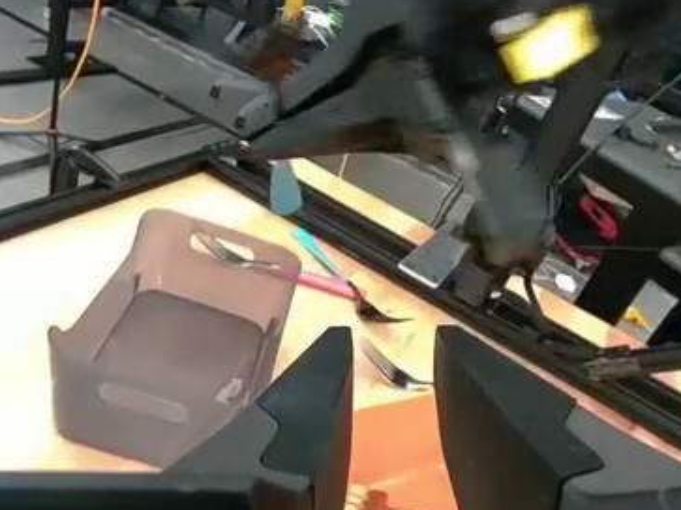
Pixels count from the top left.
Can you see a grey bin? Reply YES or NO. YES
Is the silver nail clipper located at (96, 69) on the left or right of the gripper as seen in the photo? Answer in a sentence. I can't spot any silver nail clipper.
